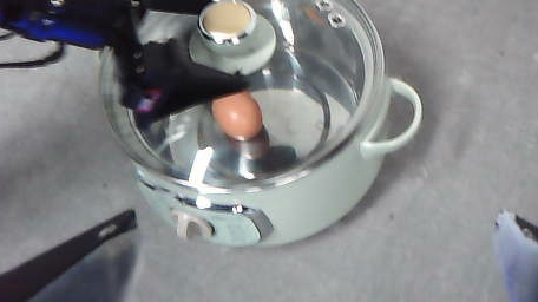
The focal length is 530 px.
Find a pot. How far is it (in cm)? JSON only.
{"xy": [271, 188], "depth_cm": 39.5}
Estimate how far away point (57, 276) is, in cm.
9.3
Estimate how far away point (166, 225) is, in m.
0.529
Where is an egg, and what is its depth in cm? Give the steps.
Pixel: (237, 116)
Edge pixels: (218, 123), (260, 110)
Size in pixels = √((260 - 218)² + (123 - 110)²) = 44 px
Real size ≈ 3.8 cm
Distance from the camera = focal length · real size / size in pixels = 530 · 3.8 / 44 = 45.8 cm
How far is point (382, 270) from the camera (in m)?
0.490
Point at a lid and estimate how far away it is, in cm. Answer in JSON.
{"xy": [306, 46], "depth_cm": 51.7}
